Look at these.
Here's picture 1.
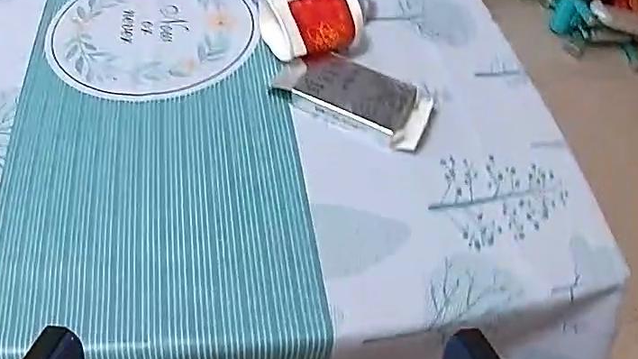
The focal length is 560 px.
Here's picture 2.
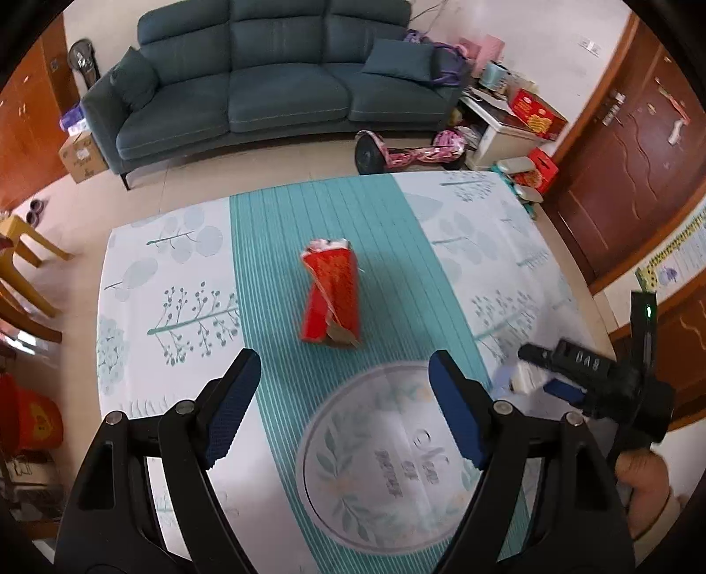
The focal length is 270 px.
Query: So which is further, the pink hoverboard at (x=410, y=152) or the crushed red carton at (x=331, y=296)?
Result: Farther: the pink hoverboard
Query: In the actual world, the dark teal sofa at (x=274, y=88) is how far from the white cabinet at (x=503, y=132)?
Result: Just about 50.3 in.
